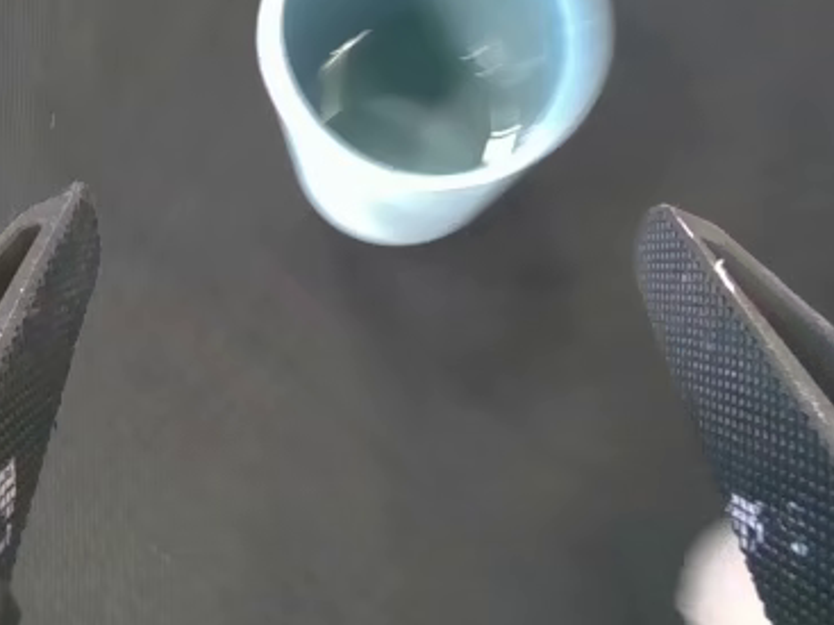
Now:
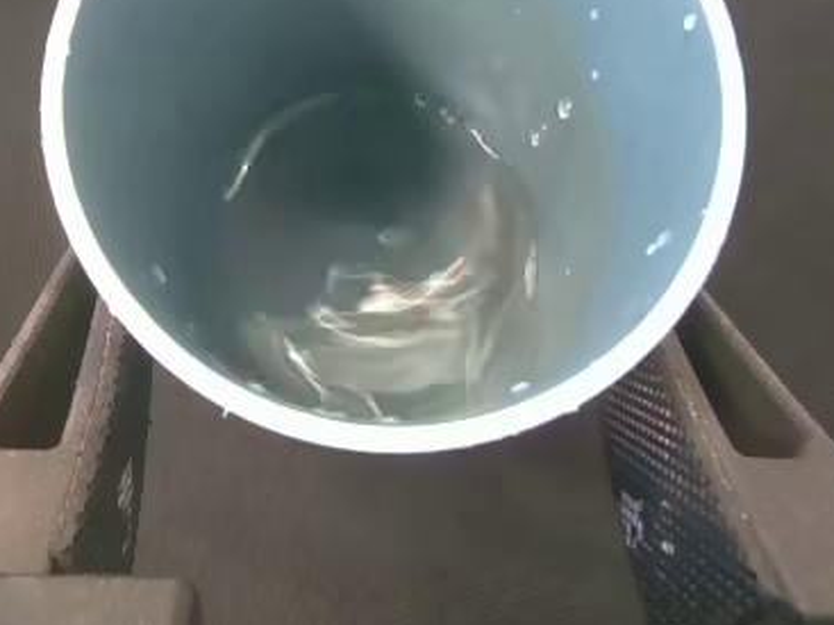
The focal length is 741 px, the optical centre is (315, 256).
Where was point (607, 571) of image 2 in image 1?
[590, 351]
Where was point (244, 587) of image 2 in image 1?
[298, 299]
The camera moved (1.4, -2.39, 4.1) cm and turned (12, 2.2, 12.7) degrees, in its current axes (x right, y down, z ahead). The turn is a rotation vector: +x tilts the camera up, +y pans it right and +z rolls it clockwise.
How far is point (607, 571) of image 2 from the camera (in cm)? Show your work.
Match in image 1: (590, 351)
Lens distortion: small
Corrected for the turn = (590, 351) rotated by (-12, -2.2, -12.7) degrees = (601, 449)
Parallax in y = 449 - 571 = -122 px
Pixels from centre = 449 - 256 = 193 px
Depth = (focal length * move down - pixels from centre * move ahead) / parallax = (741 * (-2.39) - 193 * 4.1) / (-122) = (-1770.99 - 791.3) / (-122) = -2562.29 / (-122) = 21.0 cm
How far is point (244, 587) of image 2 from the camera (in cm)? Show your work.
Match in image 1: (298, 299)
Lens distortion: small
Corrected for the turn = (298, 299) rotated by (-12, -2.2, -12.7) degrees = (296, 464)
Parallax in y = 464 - 587 = -123 px
Pixels from centre = 464 - 256 = 208 px
Depth = (focal length * move down - pixels from centre * move ahead) / parallax = (741 * (-2.39) - 208 * 4.1) / (-123) = (-1770.99 - 852.8) / (-123) = -2623.79 / (-123) = 21.3 cm
